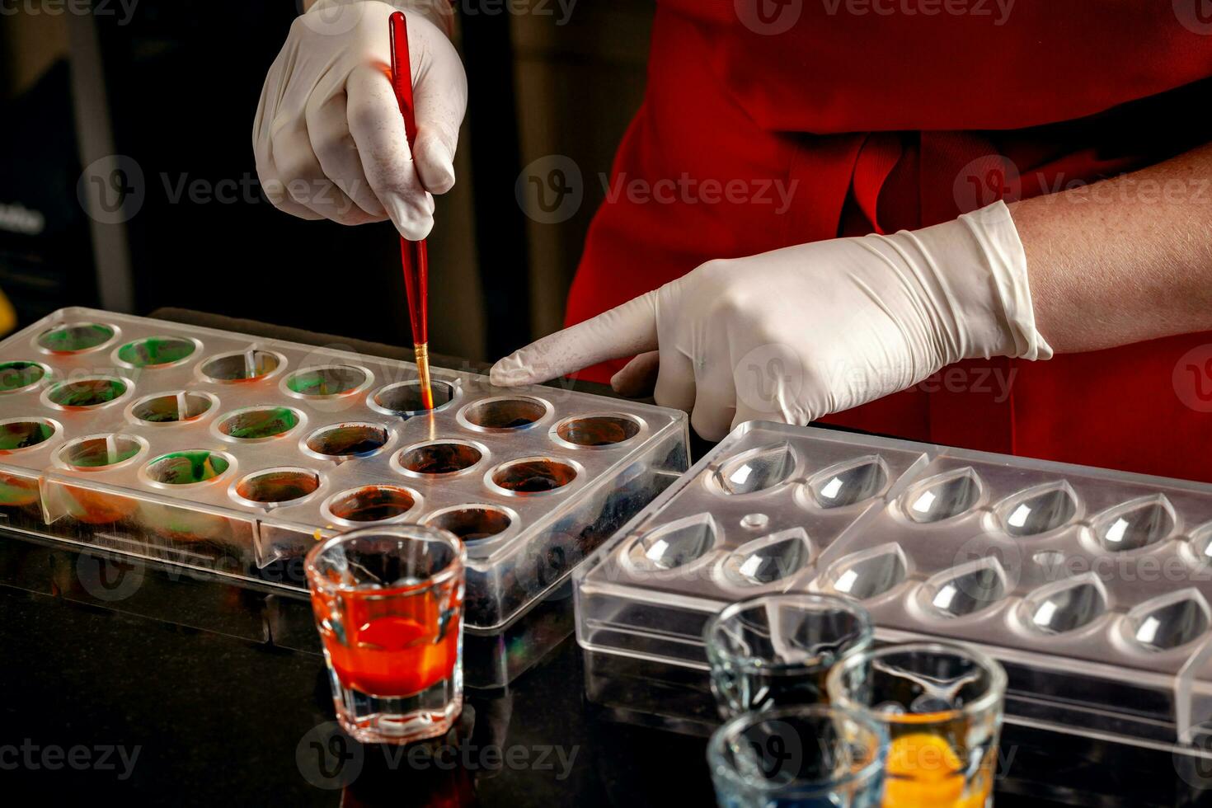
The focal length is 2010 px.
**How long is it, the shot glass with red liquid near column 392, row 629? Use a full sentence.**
Measured end to end, the shot glass with red liquid near column 392, row 629 is approximately 65 millimeters.

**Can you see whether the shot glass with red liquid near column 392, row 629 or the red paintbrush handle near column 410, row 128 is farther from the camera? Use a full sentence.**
Between the red paintbrush handle near column 410, row 128 and the shot glass with red liquid near column 392, row 629, the one that lies farther from the camera is the red paintbrush handle.

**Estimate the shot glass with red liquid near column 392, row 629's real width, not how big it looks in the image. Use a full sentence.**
Measured across, the shot glass with red liquid near column 392, row 629 comes to 43 millimeters.

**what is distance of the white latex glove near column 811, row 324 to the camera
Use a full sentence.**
The range from the camera to the white latex glove near column 811, row 324 is 792 millimeters.

